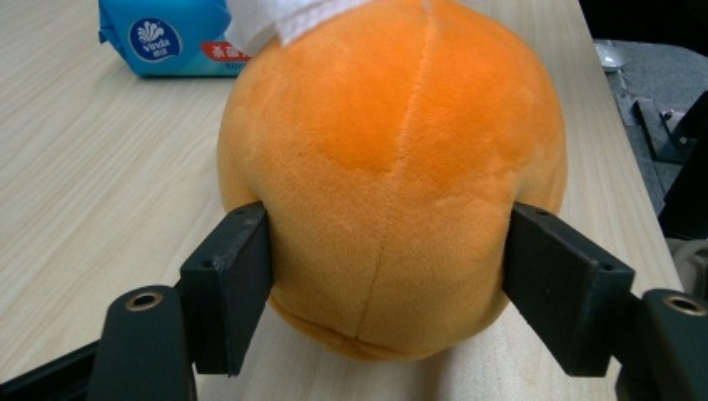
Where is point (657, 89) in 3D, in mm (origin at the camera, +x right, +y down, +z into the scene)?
(1068, -393, 1267)

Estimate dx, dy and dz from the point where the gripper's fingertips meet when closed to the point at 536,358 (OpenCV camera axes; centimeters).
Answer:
(6.2, 5.4, 2.8)

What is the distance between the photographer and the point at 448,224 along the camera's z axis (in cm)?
7.6

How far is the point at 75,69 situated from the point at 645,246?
399 millimetres

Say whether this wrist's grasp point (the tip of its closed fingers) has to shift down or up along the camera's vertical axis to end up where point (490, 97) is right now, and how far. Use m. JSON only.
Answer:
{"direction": "up", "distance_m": 0.030}

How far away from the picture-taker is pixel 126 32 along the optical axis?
0.791 ft

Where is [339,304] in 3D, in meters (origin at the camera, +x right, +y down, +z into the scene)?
(-0.003, 0.024, 0.082)

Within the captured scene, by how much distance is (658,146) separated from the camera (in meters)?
1.092

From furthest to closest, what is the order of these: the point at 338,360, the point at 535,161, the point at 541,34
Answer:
the point at 541,34 → the point at 338,360 → the point at 535,161

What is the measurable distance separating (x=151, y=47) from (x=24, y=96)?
110mm

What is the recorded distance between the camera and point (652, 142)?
1.104 metres

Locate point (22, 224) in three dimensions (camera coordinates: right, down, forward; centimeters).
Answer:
(-17.6, 1.3, 19.2)

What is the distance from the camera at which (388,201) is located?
0.243 ft

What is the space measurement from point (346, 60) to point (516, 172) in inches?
1.80

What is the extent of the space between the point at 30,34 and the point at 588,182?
0.462 meters

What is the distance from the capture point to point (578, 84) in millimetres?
253

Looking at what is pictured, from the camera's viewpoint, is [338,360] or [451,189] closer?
[451,189]

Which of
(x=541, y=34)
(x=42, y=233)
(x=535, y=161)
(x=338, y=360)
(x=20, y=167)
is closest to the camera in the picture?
(x=535, y=161)

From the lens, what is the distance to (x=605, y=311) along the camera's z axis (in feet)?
0.212

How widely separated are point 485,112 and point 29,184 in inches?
10.01

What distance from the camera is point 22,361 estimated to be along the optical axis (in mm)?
147

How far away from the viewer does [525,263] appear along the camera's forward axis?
0.081m

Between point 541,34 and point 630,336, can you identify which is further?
point 541,34

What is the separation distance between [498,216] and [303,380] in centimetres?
10.2

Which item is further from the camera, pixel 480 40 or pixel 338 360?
pixel 338 360

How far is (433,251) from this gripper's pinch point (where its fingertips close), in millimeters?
39

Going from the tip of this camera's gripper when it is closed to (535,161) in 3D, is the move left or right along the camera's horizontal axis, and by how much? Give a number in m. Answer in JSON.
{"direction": "right", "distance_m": 0.033}
